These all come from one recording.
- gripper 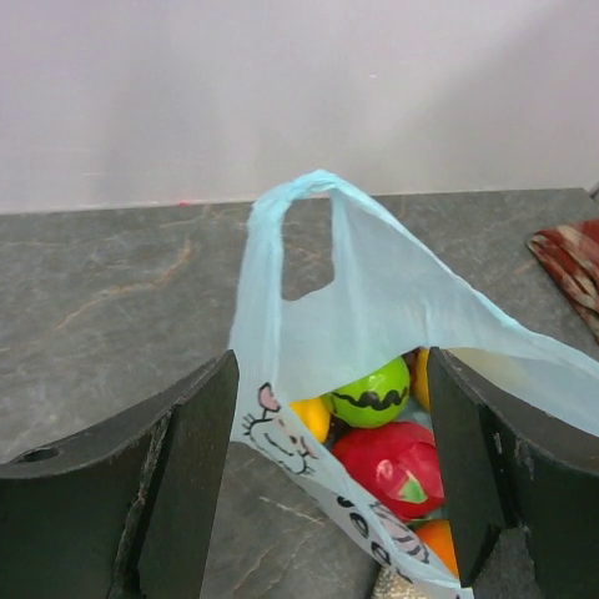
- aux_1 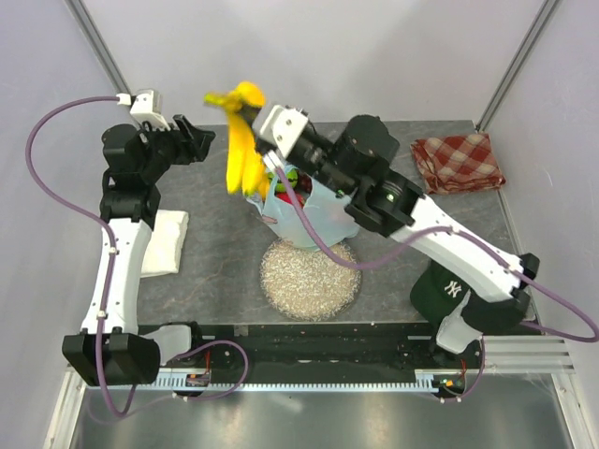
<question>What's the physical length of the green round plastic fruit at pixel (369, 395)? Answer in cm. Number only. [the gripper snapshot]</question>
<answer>7.2</answer>
